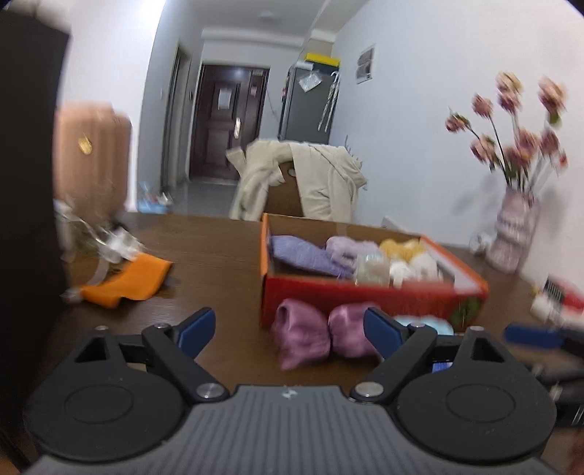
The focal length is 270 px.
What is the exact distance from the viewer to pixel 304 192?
113.2 cm

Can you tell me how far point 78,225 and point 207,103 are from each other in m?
4.501

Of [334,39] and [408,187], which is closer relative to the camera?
[408,187]

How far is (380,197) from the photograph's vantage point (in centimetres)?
168.0

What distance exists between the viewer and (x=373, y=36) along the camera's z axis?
174.0cm

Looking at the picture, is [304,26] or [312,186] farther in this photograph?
[304,26]

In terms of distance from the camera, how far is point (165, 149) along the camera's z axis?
10.946 feet

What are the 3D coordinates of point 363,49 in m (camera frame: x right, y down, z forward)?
(0.658, -1.774, 1.969)

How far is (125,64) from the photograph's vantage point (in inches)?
72.68

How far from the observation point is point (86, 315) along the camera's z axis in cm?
24.7

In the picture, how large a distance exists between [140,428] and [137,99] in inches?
112.04

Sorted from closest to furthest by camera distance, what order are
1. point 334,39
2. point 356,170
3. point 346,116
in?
1. point 356,170
2. point 346,116
3. point 334,39

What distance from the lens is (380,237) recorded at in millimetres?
516

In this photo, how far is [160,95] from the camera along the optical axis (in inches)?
98.85

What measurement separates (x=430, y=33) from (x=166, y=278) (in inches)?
66.47

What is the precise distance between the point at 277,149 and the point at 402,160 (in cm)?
77.5

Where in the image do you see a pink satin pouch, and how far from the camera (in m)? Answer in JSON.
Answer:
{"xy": [321, 336], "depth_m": 0.252}

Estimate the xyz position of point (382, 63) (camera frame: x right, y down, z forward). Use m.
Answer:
(0.678, -1.349, 1.626)
